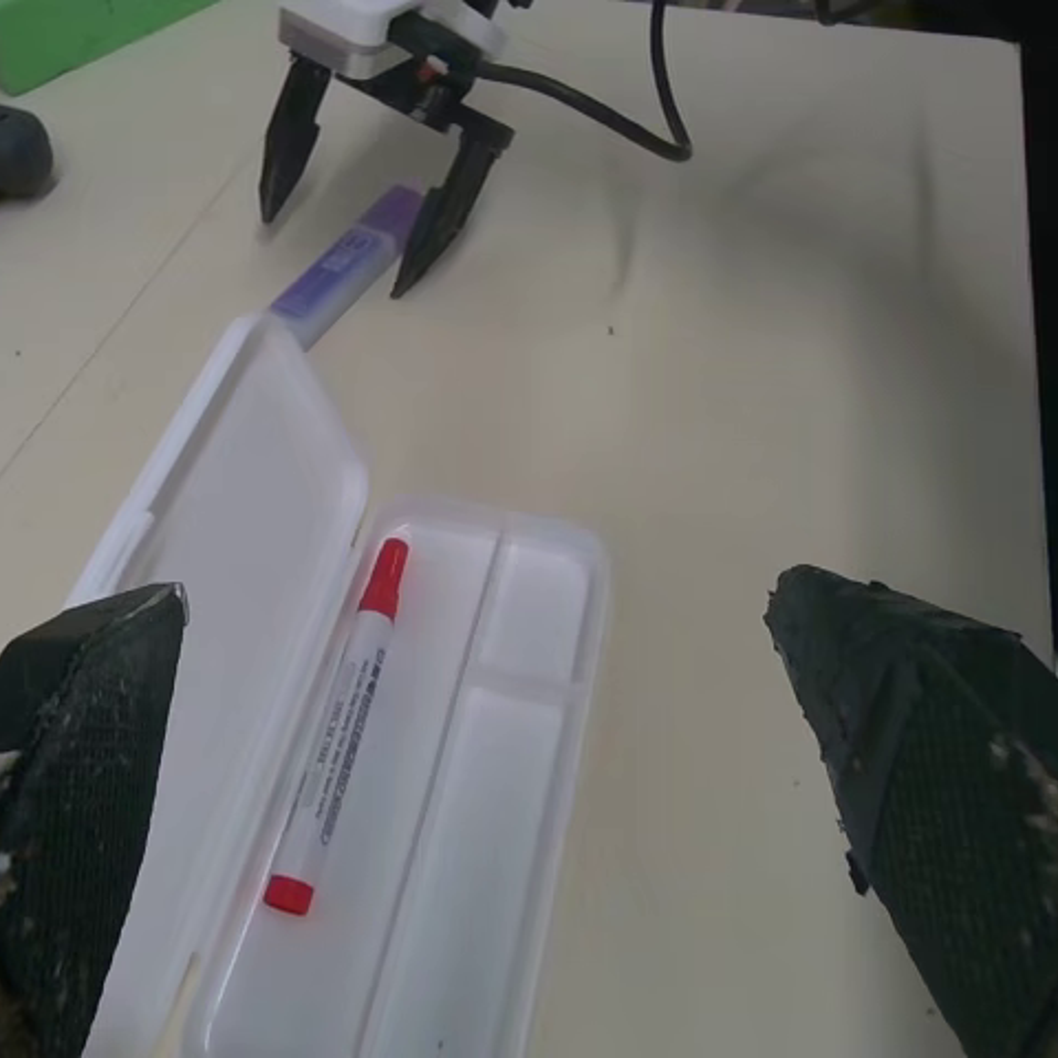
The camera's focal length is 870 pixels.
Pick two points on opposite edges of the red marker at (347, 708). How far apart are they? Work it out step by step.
Physical size ≈ 12.4 cm
Opposite edges: (282, 911), (402, 542)
Apparent size = √((402 − 282)² + (911 − 542)²) = 388 px
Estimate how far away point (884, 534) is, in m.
0.307
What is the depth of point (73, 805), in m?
0.069
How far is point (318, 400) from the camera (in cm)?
27.8
